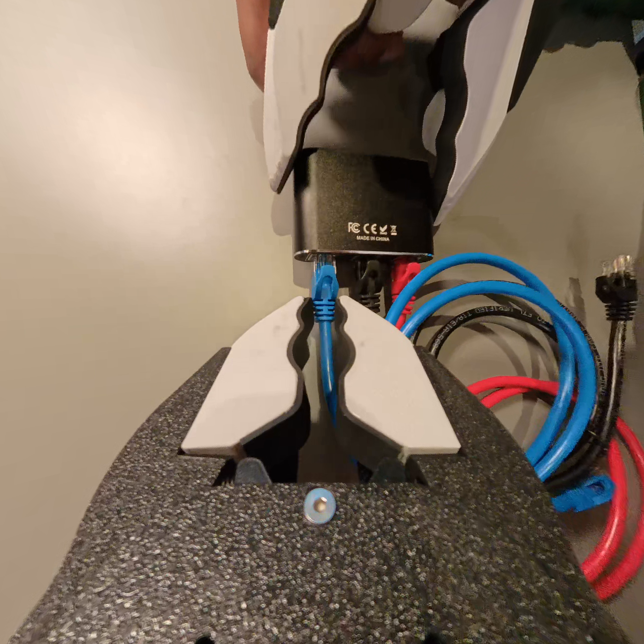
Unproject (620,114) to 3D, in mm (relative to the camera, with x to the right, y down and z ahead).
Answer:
(242, -168, 219)

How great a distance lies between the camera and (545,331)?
6.54 inches

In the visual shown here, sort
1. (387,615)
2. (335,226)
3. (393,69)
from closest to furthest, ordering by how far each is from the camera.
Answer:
(387,615) < (335,226) < (393,69)

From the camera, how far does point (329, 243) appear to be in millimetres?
130

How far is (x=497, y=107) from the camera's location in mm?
122

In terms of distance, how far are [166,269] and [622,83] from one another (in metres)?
0.384

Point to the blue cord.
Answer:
(327, 352)

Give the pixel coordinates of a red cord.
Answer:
(404, 278)

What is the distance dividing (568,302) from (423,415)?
0.185 meters

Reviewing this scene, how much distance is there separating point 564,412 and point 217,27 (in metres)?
0.315

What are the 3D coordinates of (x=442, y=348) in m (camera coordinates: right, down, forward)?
(0.074, 0.016, 0.167)

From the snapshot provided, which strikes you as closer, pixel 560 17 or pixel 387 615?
pixel 387 615

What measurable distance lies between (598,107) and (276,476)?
0.361m

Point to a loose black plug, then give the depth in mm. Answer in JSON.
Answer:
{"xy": [618, 289], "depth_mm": 154}

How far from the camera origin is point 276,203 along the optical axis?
6.59 inches

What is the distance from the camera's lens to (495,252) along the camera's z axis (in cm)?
18.3

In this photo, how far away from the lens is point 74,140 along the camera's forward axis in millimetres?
156

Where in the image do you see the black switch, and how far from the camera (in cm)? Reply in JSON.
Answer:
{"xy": [362, 205], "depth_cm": 13.5}

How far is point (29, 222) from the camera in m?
0.145

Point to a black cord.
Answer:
[369, 284]

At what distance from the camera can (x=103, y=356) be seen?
0.460 feet

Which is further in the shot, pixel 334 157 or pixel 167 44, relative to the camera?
pixel 167 44

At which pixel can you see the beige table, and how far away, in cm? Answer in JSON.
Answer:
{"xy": [122, 209], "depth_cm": 15.4}
